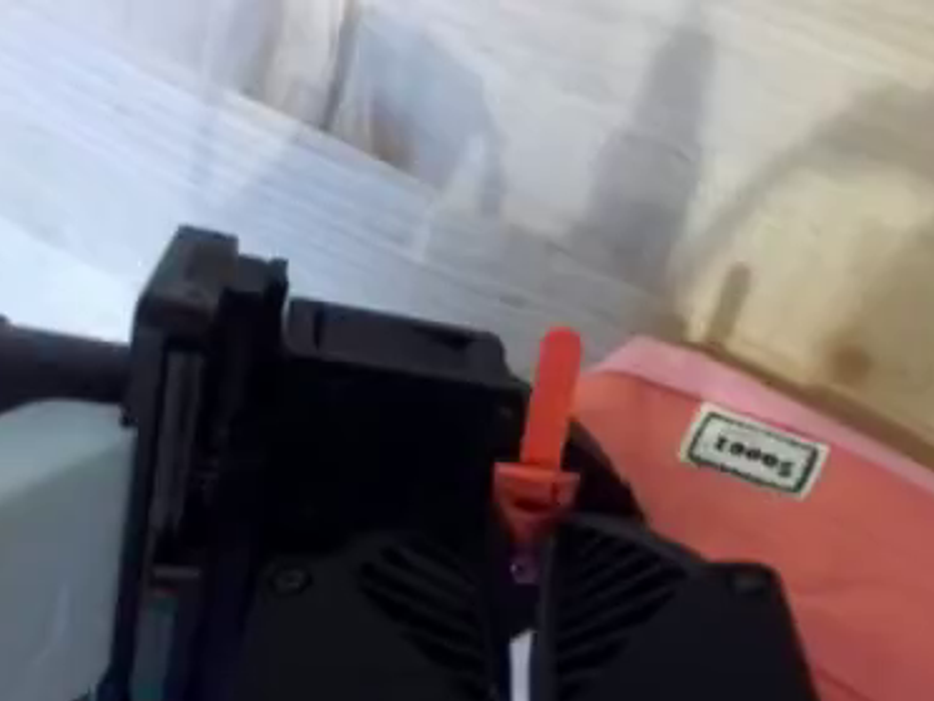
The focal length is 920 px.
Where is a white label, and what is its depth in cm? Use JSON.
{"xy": [749, 448], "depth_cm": 25.7}
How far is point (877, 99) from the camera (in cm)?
26.3
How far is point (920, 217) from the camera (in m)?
0.266
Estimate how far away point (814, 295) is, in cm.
28.2
